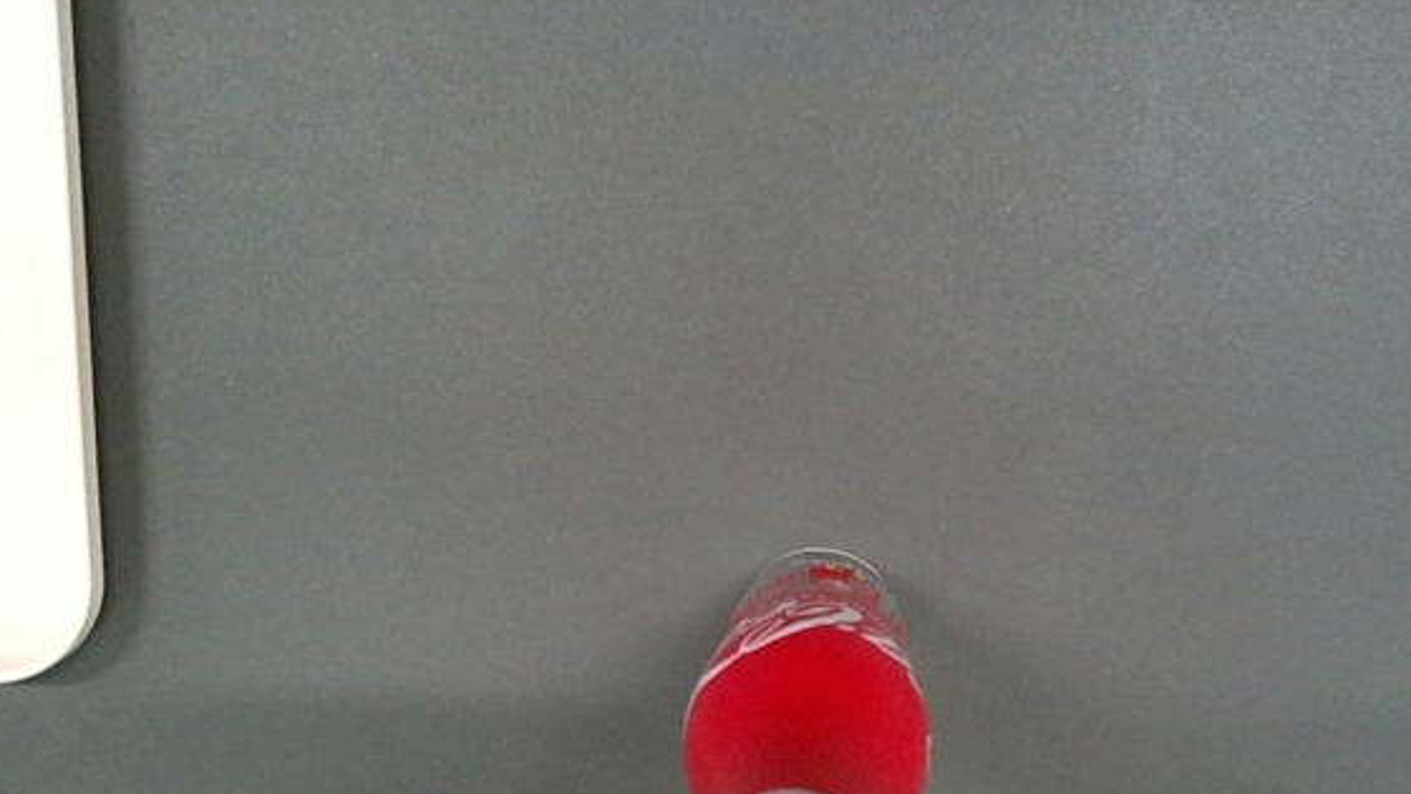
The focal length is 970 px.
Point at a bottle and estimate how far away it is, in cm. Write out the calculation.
Position in the image: (807, 719)
Endpoints: (694, 792), (920, 792)
Size in the image = 920 - 694 = 226 px
Real size ≈ 4.3 cm
Distance = focal length × real size / size in the image = 970 × 4.3 / 226 = 18.5 cm
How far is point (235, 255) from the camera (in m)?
0.300
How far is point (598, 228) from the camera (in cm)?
29.8
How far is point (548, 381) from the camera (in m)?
0.304
